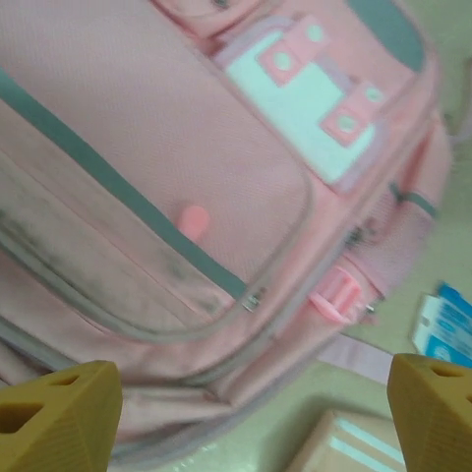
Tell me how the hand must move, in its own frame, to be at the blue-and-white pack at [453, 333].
The TCP reaches the blue-and-white pack at [453, 333] after a tool-frame translation of 19.1 cm to the right, 17.0 cm down and 21.2 cm forward.
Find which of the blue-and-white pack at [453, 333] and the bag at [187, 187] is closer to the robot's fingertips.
In the comparison of the blue-and-white pack at [453, 333] and the bag at [187, 187], the gripper's nearest is the bag.
